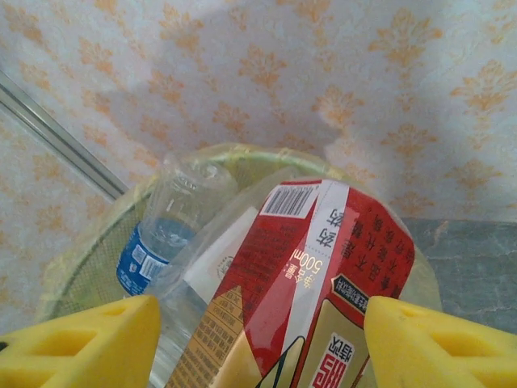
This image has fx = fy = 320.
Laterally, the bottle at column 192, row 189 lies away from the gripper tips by 0.052m to the left.
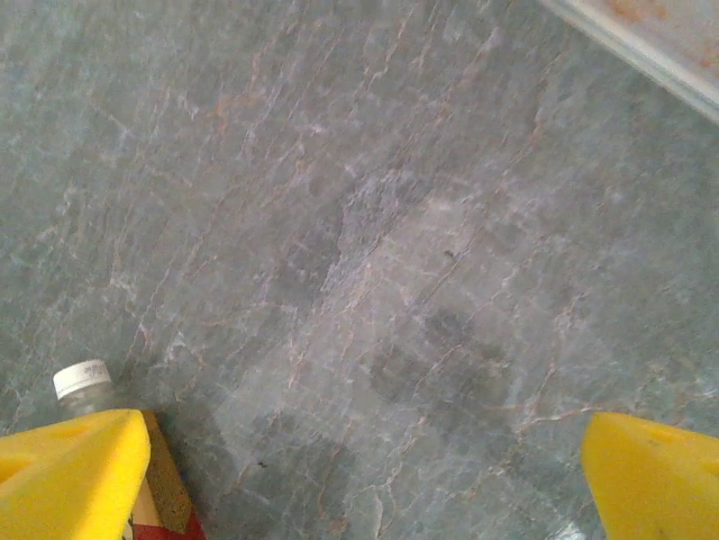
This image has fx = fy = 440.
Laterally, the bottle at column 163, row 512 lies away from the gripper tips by 0.118m to the left.
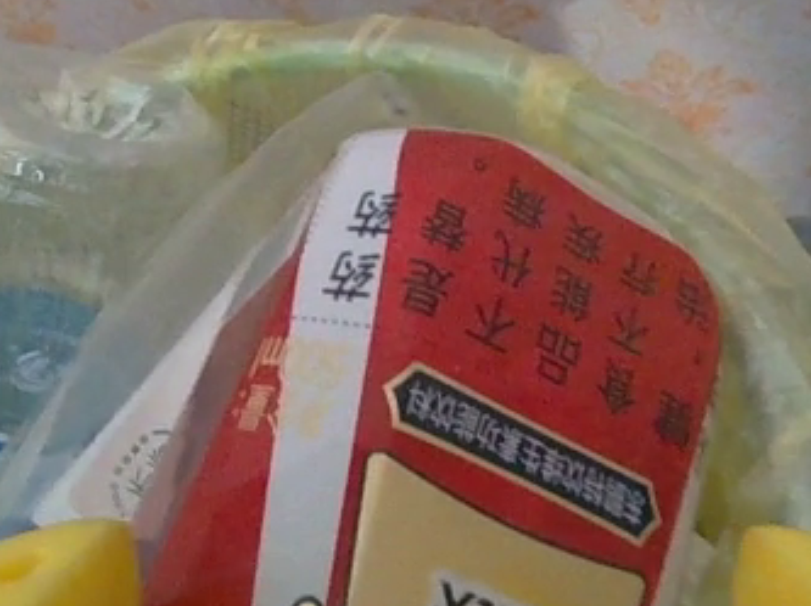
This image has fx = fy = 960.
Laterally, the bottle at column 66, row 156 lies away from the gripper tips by 0.075m to the left.
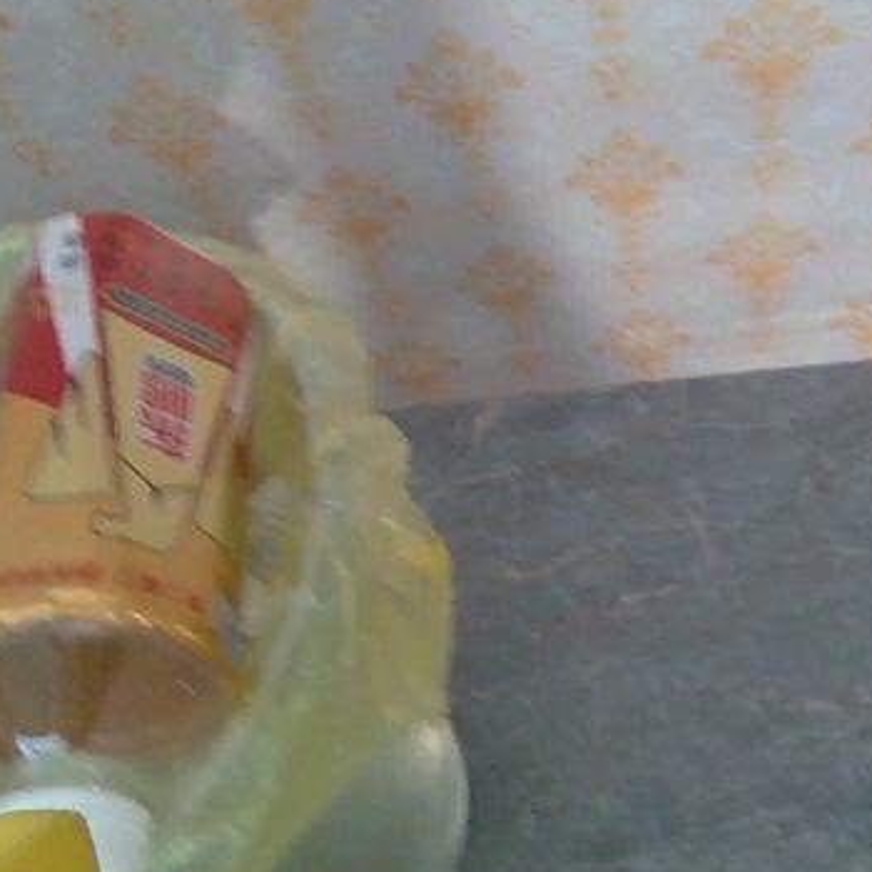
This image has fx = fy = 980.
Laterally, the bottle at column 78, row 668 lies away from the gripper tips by 0.095m to the left.
